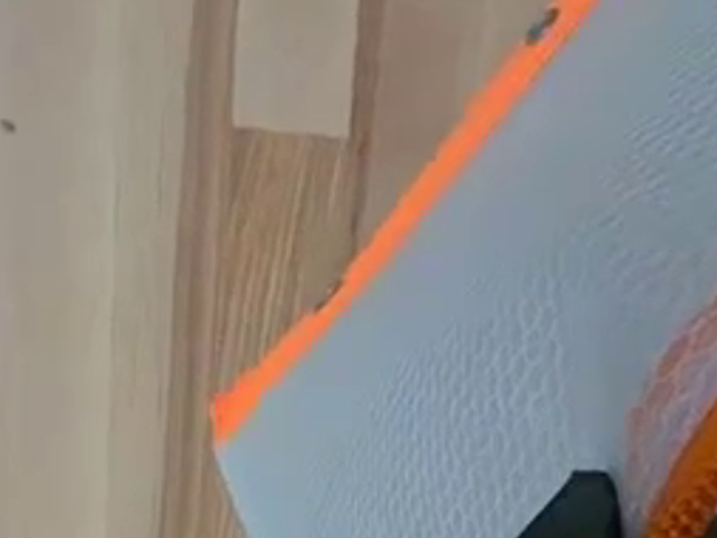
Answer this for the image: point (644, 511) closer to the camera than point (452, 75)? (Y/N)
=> Y
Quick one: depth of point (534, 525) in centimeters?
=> approximately 8.4 centimeters
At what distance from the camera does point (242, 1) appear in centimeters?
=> approximately 33.8 centimeters
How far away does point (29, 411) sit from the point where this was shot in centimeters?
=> approximately 38.2 centimeters
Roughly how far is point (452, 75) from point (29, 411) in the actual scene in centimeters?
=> approximately 21.0 centimeters
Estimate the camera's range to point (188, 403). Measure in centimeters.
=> approximately 35.8 centimeters
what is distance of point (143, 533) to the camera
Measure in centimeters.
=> approximately 37.0 centimeters
